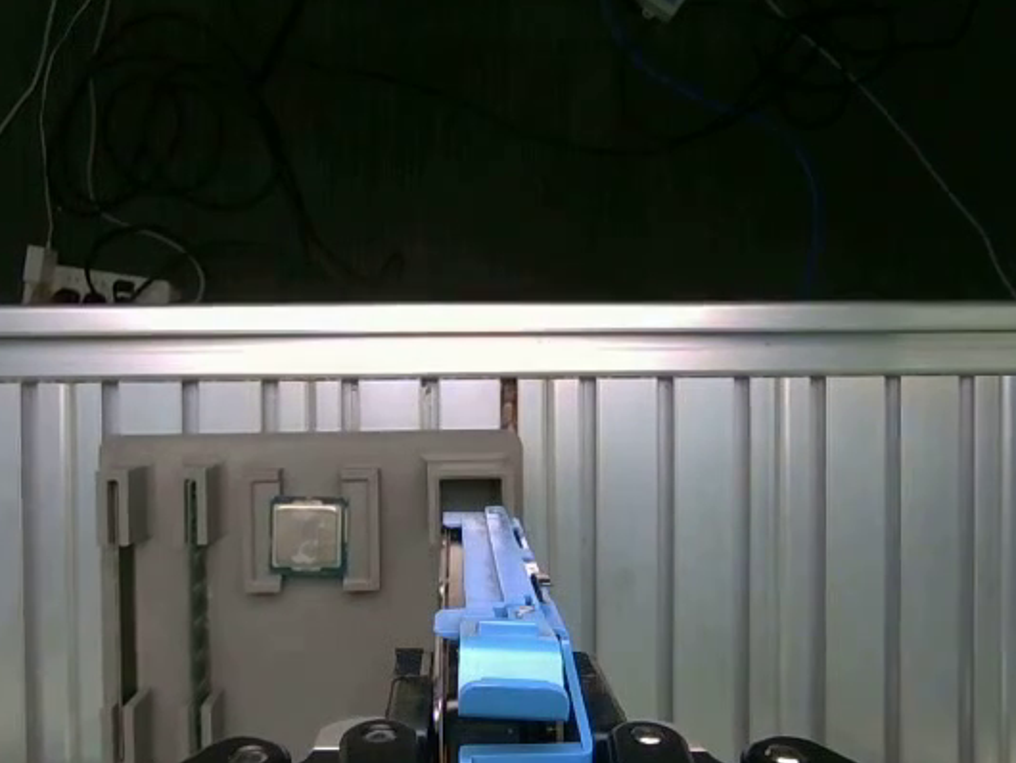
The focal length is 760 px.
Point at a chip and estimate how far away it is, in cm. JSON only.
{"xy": [307, 533], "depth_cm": 35.8}
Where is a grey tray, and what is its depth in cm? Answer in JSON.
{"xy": [230, 702], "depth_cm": 37.0}
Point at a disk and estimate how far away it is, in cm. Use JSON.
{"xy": [495, 587], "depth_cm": 18.0}
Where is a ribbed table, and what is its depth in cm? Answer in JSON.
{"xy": [804, 570], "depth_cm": 38.8}
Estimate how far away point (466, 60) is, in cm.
120.4
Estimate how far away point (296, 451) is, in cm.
36.9
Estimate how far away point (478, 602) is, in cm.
16.8
